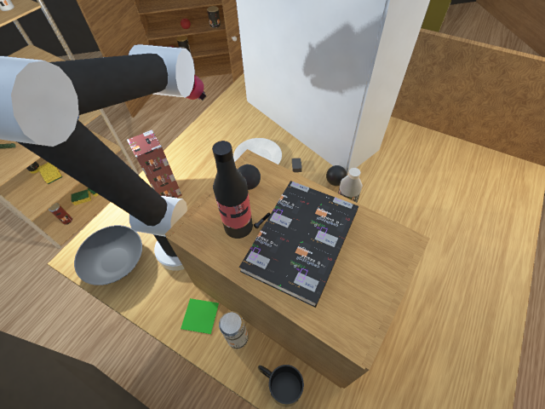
| the mug at (284,384) depth (from camera) (centimetres) | 75.6 |
| est. distance the mug at (284,384) to the book at (300,243) (centimetres) | 35.5 |
| camera-to-point at (153,168) distance (centimetres) | 93.2 |
